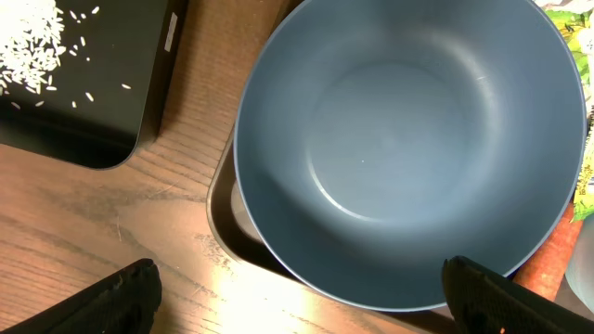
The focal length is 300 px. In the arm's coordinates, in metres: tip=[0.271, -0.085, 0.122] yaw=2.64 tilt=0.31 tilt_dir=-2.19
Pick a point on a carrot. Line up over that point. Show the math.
Carrot: pixel (541, 273)
Spot straight below the gripper: (291, 191)
Gap right in the picture ≈ 0.180 m
Gap up in the picture ≈ -0.058 m
Picture right, in the arm's axes = (cos(yaw), sin(yaw)) = (cos(2.64), sin(2.64)) = (-0.877, 0.481)
Picture up, in the arm's axes = (-sin(yaw), cos(yaw)) = (-0.481, -0.877)
Move = gap right × picture right + gap up × picture up = 0.180 × (-0.877, 0.481) + (-0.058) × (-0.481, -0.877) = (-0.130, 0.137) m
New position = tip + move = (0.271, -0.085) + (-0.130, 0.137) = (0.141, 0.052) m
Distance to move = √((-0.130)² + 0.137²) = 0.189 m
Already lined up (within 0.02 m)? 0.189 ≥ 0.02, so no
